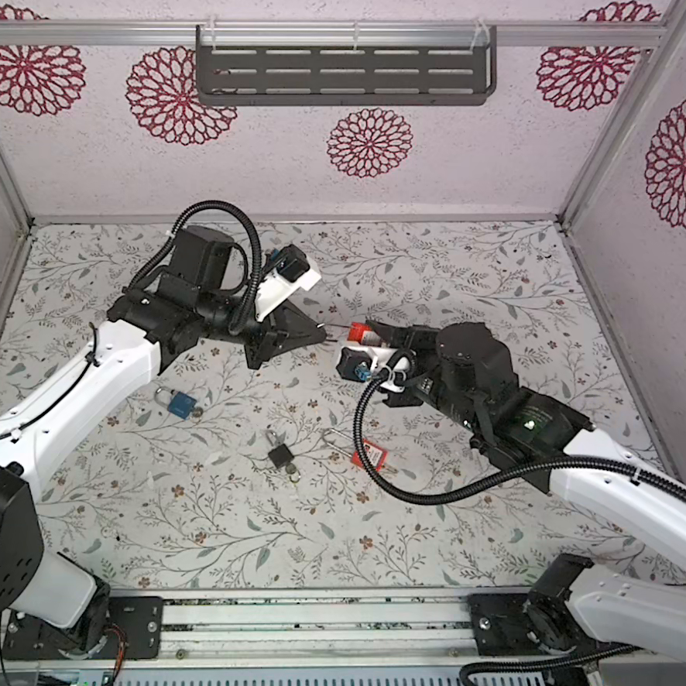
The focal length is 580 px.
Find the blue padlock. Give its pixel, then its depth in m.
(182, 405), 0.957 m
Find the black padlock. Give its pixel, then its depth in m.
(281, 454), 0.907 m
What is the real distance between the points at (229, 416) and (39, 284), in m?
0.474
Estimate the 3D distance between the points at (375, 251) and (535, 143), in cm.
37.7
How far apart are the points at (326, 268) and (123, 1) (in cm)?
59.7
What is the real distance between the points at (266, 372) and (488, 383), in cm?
49.8
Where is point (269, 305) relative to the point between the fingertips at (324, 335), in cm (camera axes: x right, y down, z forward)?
-7.0, -4.2, -6.7
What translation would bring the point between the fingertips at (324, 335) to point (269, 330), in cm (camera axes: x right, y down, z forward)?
-7.0, -1.4, -8.2
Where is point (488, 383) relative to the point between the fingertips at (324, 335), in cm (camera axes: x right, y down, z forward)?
14.6, 2.8, -17.7
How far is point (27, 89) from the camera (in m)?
1.035
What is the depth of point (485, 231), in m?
1.223
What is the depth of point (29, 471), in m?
0.443
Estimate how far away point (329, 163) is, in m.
1.184
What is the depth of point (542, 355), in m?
1.031
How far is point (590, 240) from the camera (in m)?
1.242
